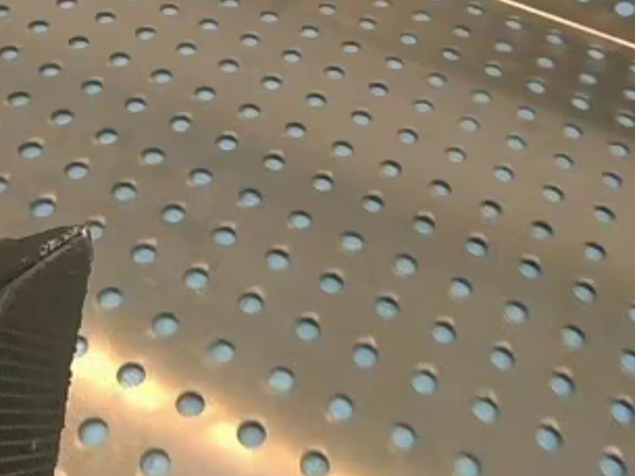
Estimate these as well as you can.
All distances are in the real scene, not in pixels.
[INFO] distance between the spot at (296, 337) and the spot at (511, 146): 111 mm
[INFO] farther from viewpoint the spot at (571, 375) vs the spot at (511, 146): the spot at (511, 146)
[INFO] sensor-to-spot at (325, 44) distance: 294 mm
